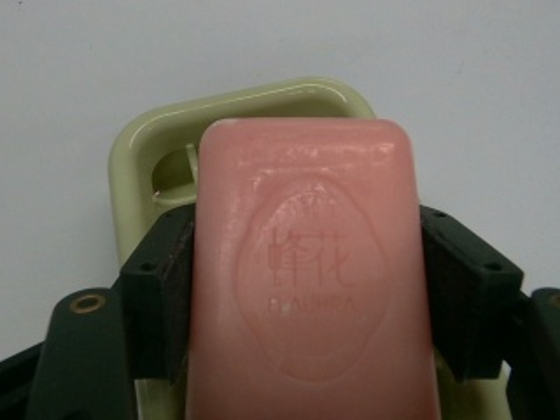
1. How far is the pink soap bar at pixel column 310, row 270 from me, looking through this camera (centimetres)?
7.8 cm.
2. how far is point column 541, row 107 from the pink soap bar at pixel column 310, row 270 in real life
Report lengths in centimetres.
15.0 cm.
3. distance from camera to point column 354, row 217 (centimetres)?
8.1 cm.
4. What distance is point column 490, row 111 from the camera at (centimetres)?
16.6 cm.
5. how far between point column 370, row 48 and point column 347, row 42
Report lengths in centimetres.
1.1 cm.
6. Point column 347, row 42 is how far from the camera (centimetres)?
17.9 cm.
7. what is distance of point column 6, row 378 to the camera
Report lengths in centimetres.
6.0 cm.
